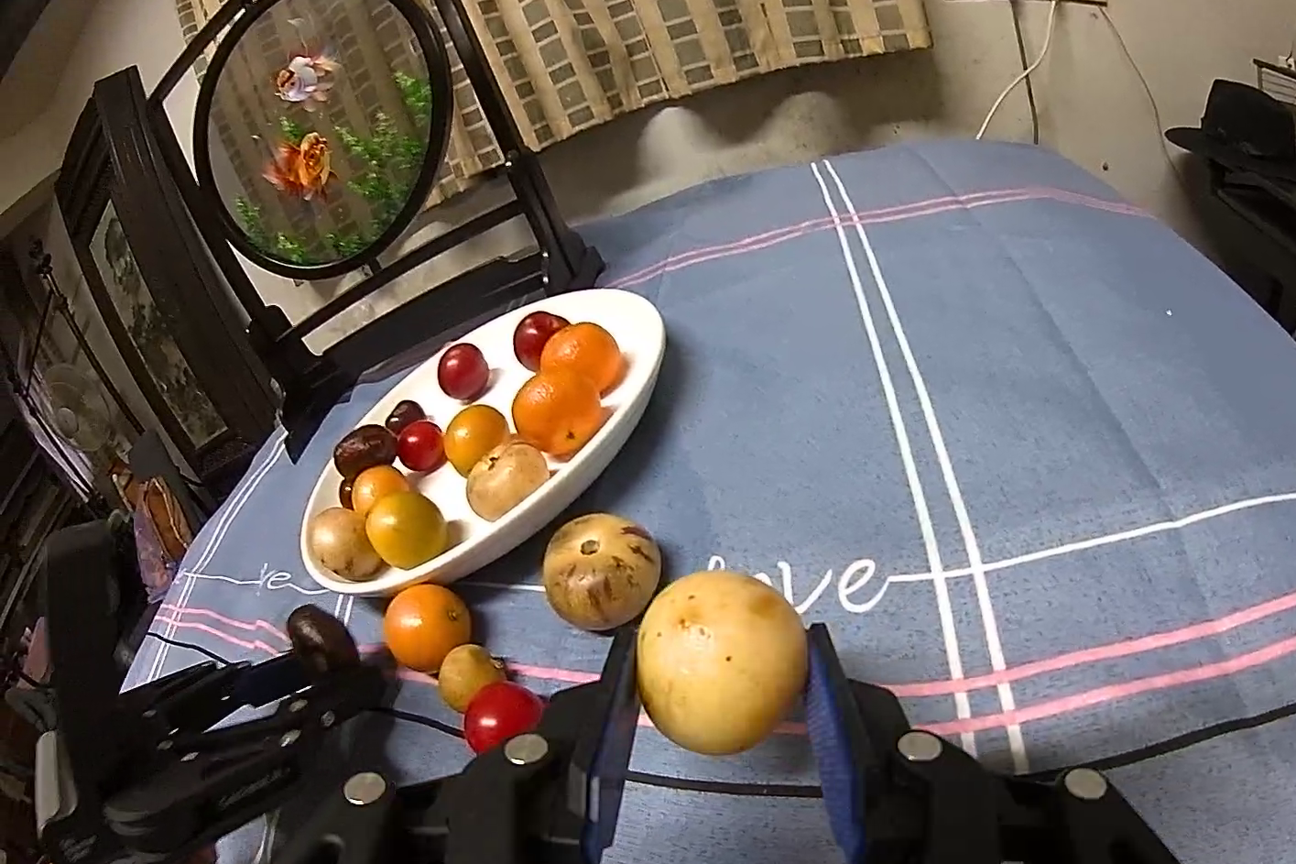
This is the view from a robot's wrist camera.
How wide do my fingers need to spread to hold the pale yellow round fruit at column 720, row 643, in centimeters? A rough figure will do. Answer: Just about 3 centimeters.
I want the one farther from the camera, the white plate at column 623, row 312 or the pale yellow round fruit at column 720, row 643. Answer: the white plate
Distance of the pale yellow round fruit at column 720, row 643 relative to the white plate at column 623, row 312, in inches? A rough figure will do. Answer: Somewhere around 11 inches.
